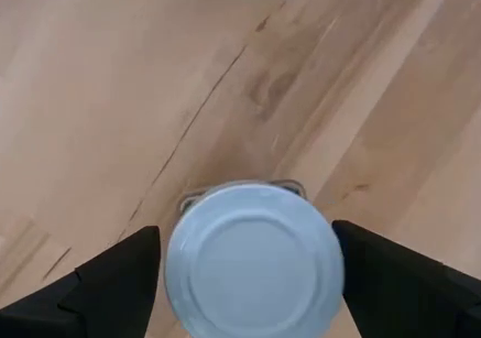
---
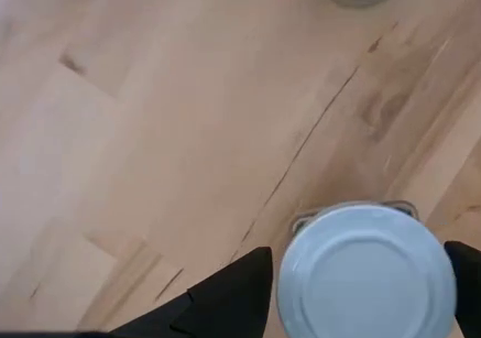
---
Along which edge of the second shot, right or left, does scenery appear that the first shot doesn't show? Left.
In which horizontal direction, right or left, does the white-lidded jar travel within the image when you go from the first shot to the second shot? Right.
